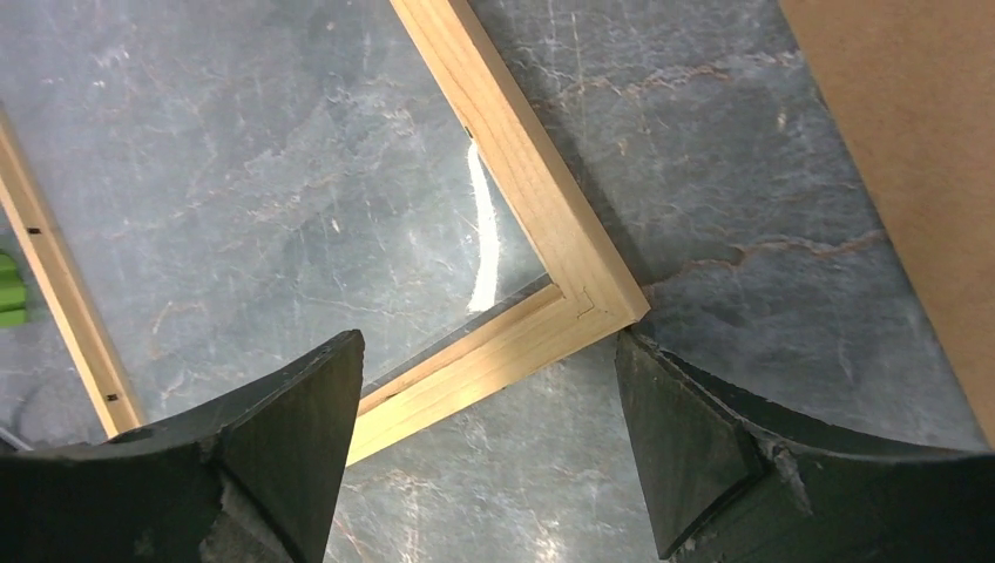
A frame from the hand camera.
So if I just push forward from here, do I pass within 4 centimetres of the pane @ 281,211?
No.
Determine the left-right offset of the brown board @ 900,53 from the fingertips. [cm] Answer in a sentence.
Seen from the wrist camera, the brown board is offset from the fingertips by 9.0 centimetres right.
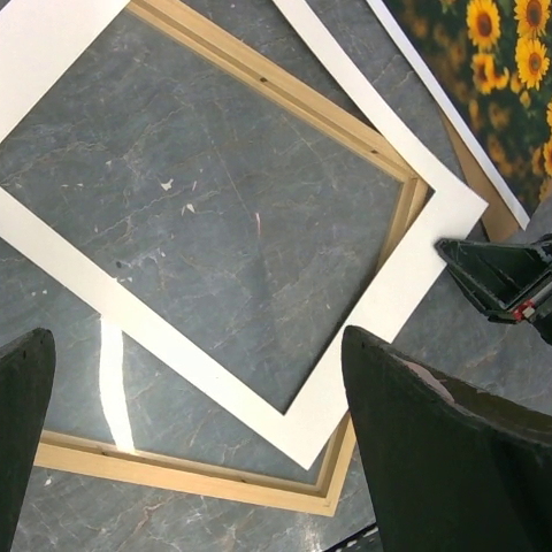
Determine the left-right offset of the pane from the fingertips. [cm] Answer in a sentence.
Seen from the wrist camera, the pane is offset from the fingertips by 1.7 centimetres right.
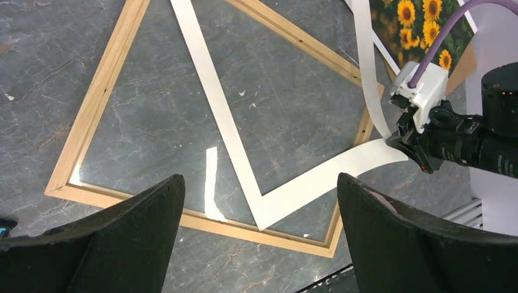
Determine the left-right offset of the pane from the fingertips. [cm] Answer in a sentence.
Seen from the wrist camera, the pane is offset from the fingertips by 5.8 centimetres right.
